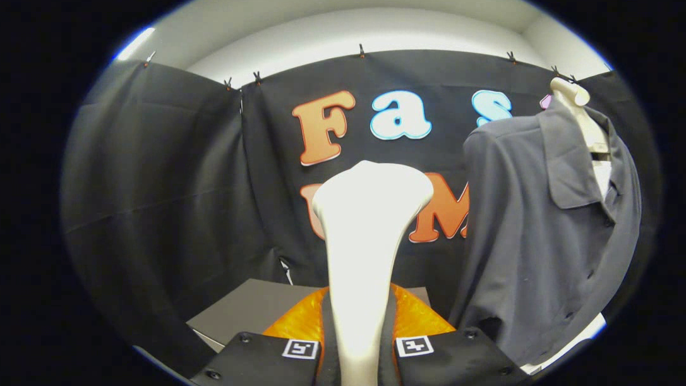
Q: Between the garment steamer at 364,249 and the point at 496,122, how far is it? Report lengths in millimeters.
A: about 260 millimeters
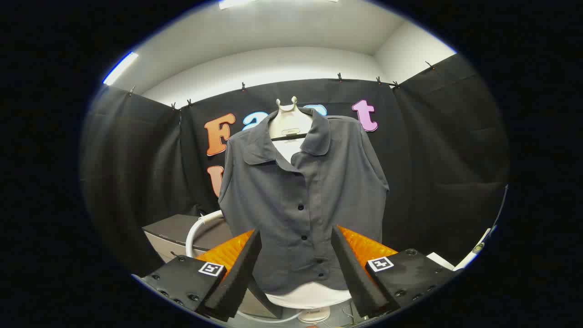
Q: Between the white form at 288,122 and the white tube at 194,229, how far is it? Report lengths in millimeters.
A: about 556 millimeters
